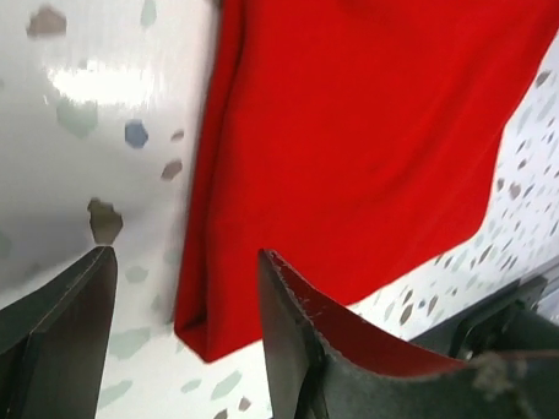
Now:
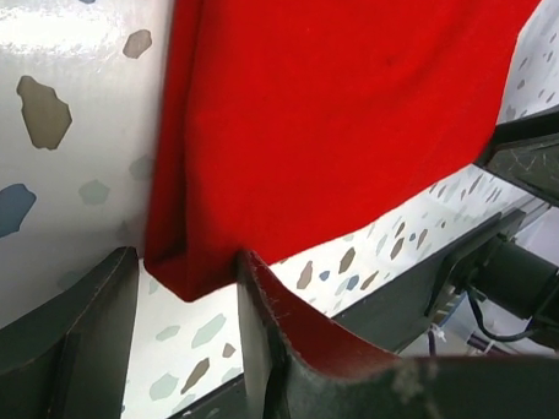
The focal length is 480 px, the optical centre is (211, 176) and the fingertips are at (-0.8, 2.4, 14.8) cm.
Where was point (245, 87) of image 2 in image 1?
[251, 199]
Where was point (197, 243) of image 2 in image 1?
[214, 315]
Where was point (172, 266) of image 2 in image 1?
[196, 332]
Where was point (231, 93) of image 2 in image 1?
[240, 204]
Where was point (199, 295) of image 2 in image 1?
[217, 356]
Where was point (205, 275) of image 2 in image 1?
[222, 337]
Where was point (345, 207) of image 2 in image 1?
[344, 282]
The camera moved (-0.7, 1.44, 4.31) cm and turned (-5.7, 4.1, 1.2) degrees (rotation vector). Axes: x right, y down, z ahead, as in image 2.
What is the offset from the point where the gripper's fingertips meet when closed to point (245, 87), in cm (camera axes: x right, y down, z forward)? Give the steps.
In image 1: (251, 199)
Lens distortion: small
Without the rotation = (251, 199) rotated by (5.7, -4.1, -1.2) degrees = (217, 151)
Parallax in y = 151 - 87 = 64 px
Pixels from centre = 151 - 176 = -25 px
Depth = (focal length * move down - pixels from centre * move ahead) / parallax = (480 * 1.44 - (-25) * 4.31) / 64 = (691.2 - (-107.75)) / 64 = 798.95 / 64 = 12.5 cm
Right of the camera = (x - centre x) * depth / focal length = (245 - 211) * 12.5 / 480 = 0.9 cm
Down from the camera = (y - centre y) * depth / focal length = (87 - 176) * 12.5 / 480 = -2.3 cm
Offset = (right, down, depth) - fingertips = (0.9, -2.3, 12.5) - (-0.8, 2.4, 14.8) = (1.7, -4.7, -2.3) cm
If I closed now, would that point be between the fingertips? no
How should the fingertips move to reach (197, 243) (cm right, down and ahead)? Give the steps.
In image 1: (214, 315)
Lens distortion: small
Without the rotation = (214, 315) rotated by (5.7, -4.1, -1.2) degrees = (182, 265)
Parallax in y = 265 - 243 = 22 px
Pixels from centre = 265 - 176 = 89 px
Depth = (focal length * move down - pixels from centre * move ahead) / parallax = (480 * 1.44 - 89 * 4.31) / 22 = (691.2 - 383.59) / 22 = 307.61 / 22 = 14.0 cm
Right of the camera = (x - centre x) * depth / focal length = (197 - 211) * 14.0 / 480 = -0.4 cm
Down from the camera = (y - centre y) * depth / focal length = (243 - 176) * 14.0 / 480 = 2.0 cm
Offset = (right, down, depth) - fingertips = (-0.4, 2.0, 14.0) - (-0.8, 2.4, 14.8) = (0.4, -0.4, -0.8) cm
If I closed now, would that point be between the fingertips? yes
